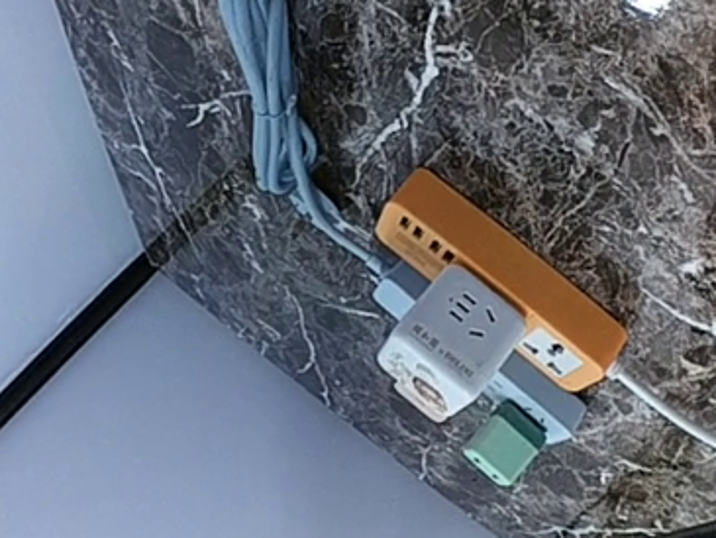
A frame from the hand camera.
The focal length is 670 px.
Comparing the spot at (642, 250) with the spot at (477, 527), the nearer to the camera is the spot at (642, 250).
Compared with the spot at (436, 415), the spot at (299, 466) is farther from the lens by 20.8in.
In this image, the depth of the spot at (550, 144) is roughly 12.1in.
Checking the spot at (295, 193) against the spot at (104, 69), the farther from the camera turns out to be the spot at (104, 69).
